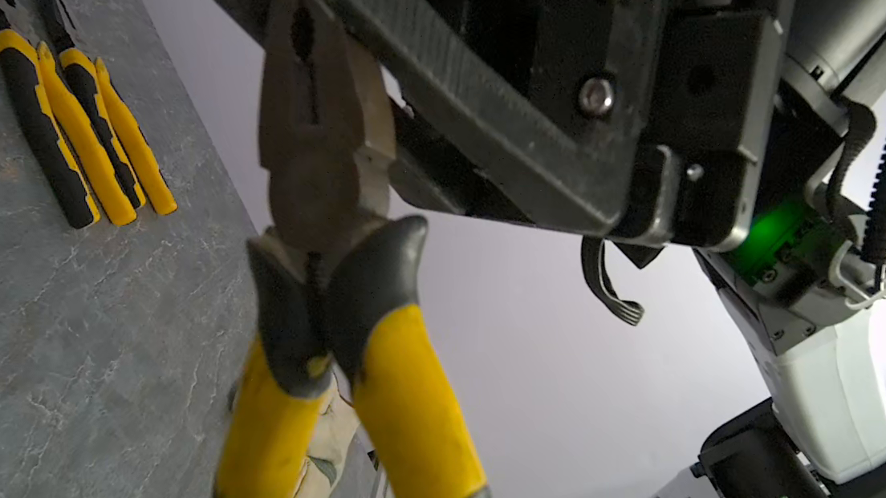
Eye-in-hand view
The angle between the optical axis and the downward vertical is 85 degrees.
